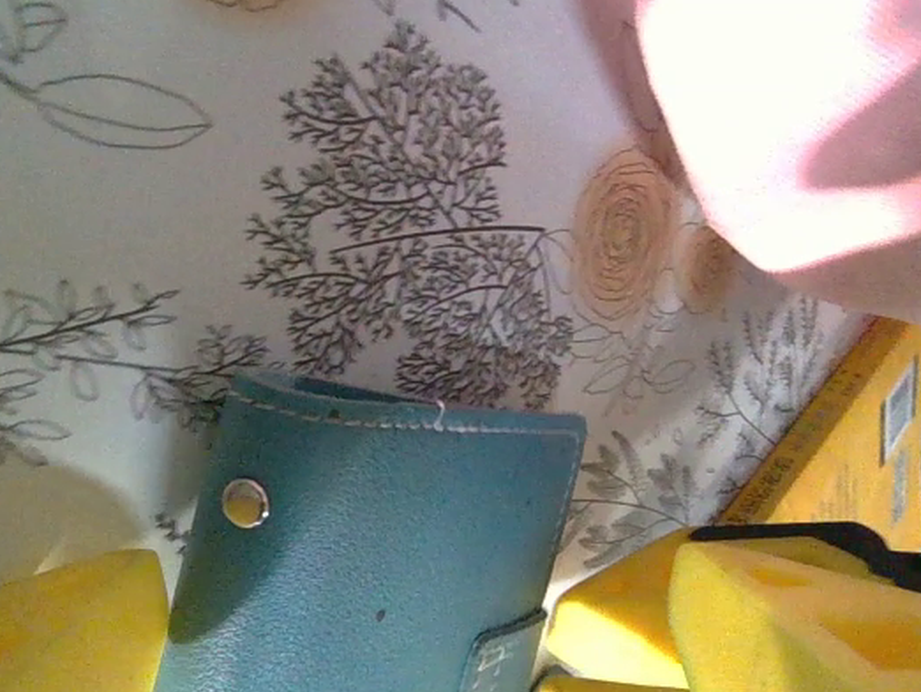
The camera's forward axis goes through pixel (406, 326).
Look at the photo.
Q1. With x right, y down, z forward as the camera axes, give the position of the teal pouch relative to the gripper's fingertips in centimeters.
A1. [-0.7, -0.2, 0.5]

Q2. Give the vector from the gripper fingertips to the yellow book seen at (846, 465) in centimeters, in the camera frame with x right, y down, z forward.
A2. [16.1, 1.7, 15.8]

